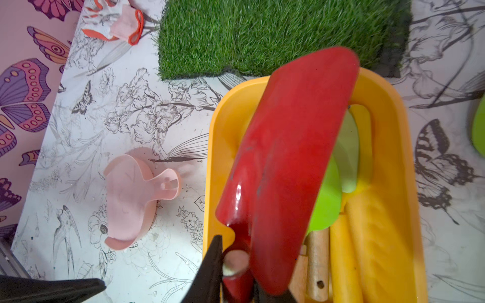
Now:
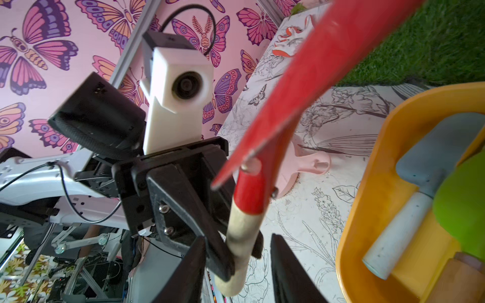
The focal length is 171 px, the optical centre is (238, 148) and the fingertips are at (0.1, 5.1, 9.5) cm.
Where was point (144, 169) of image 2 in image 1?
out of view
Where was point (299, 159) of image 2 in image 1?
[149, 183]
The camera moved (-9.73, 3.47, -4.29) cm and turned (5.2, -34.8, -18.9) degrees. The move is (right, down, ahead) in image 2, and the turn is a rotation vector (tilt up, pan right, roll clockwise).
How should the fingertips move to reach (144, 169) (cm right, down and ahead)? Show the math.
Same point in image 1: out of view, so can't triangulate
Depth ≈ 10.9 cm
Right of the camera = (x - centre x) * depth / focal length = (144 - 238) * 10.9 / 171 = -6.0 cm
Down from the camera = (y - centre y) * depth / focal length = (169 - 148) * 10.9 / 171 = 1.3 cm
From the fingertips = (right, down, depth) - fingertips = (-6.0, 1.3, 10.9) - (0.1, 5.1, 9.5) = (-6.1, -3.8, 1.4) cm
Would closing now pinch that exact spot? no
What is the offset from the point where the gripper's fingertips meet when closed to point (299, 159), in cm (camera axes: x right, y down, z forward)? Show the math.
Same point in image 1: (149, 183)
Lens distortion: small
Corrected for the turn = (149, 183) rotated by (-5.2, 34.8, 18.9) degrees = (250, 183)
Disparity in x = 250 - 299 = -49 px
Pixels from centre = 250 - 238 = 12 px
Depth = (focal length * move right - pixels from centre * move ahead) / disparity = (171 * (-9.73) - 12 * (-4.29)) / (-49) = (-1663.83 - (-51.48)) / (-49) = -1612.35 / (-49) = 32.9 cm
Right of the camera ≈ 11.8 cm
Down from the camera ≈ 1.9 cm
From the fingertips = (right, down, depth) - fingertips = (11.8, 1.9, 32.9) - (0.1, 5.1, 9.5) = (11.7, -3.2, 23.4) cm
Would closing now pinch that exact spot? no
